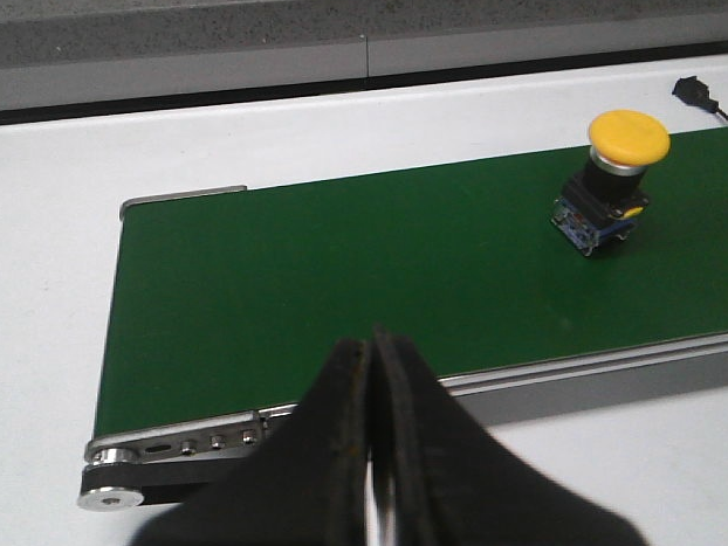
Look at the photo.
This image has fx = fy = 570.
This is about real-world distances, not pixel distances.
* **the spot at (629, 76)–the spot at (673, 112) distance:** 0.06 m
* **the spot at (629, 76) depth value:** 0.54 m
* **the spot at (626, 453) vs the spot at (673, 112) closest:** the spot at (626, 453)
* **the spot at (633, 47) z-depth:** 0.54 m
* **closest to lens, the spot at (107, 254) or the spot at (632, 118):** the spot at (632, 118)
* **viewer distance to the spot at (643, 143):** 0.26 m
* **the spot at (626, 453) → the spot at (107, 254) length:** 0.37 m
